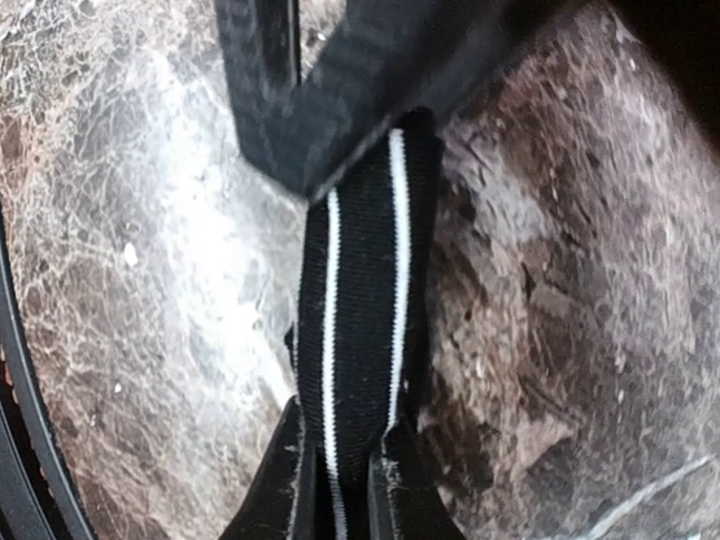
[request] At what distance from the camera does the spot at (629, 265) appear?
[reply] 95 mm
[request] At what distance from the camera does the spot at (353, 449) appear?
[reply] 66 mm
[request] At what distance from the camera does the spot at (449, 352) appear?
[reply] 96 mm
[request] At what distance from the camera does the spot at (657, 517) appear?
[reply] 97 mm
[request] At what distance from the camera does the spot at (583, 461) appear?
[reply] 97 mm
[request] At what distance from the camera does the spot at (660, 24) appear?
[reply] 93 mm
